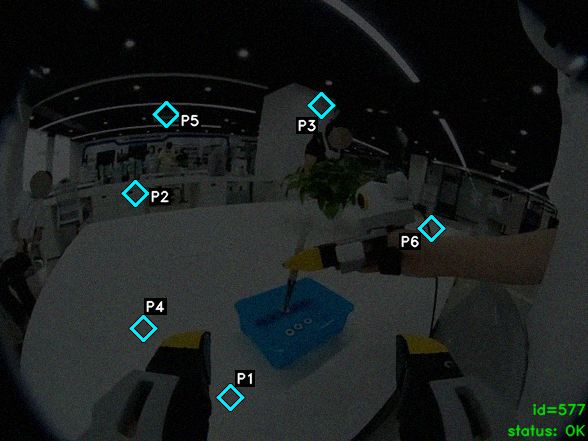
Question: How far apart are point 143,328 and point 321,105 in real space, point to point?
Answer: 3.82 metres

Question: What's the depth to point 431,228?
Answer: 1.21 metres

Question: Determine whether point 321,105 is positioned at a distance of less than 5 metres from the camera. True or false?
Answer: true

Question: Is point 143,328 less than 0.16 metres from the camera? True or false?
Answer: false

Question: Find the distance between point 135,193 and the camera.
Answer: 1.96 metres

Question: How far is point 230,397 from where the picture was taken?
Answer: 0.18 metres

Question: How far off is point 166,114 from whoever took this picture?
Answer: 4.33 metres

